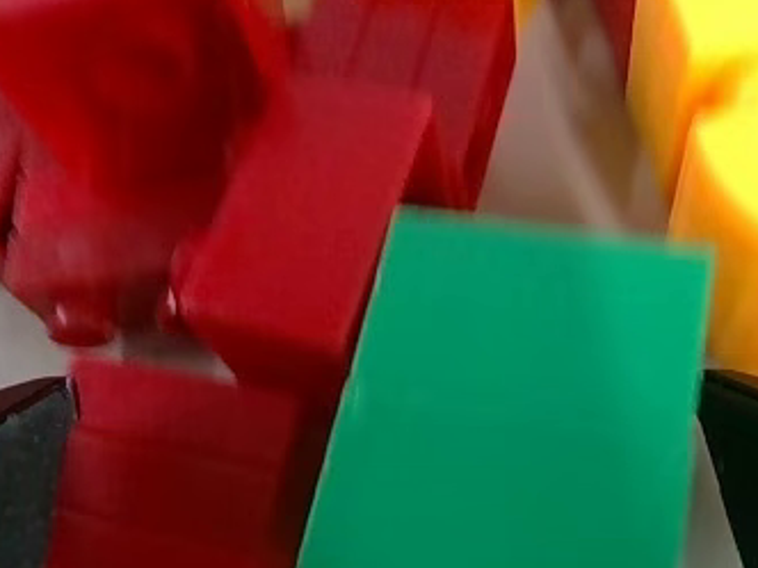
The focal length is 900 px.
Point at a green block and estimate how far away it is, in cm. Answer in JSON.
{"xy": [507, 445], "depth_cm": 8.1}
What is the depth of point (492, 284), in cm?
8.8
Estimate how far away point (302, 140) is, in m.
0.097
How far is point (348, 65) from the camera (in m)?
0.113
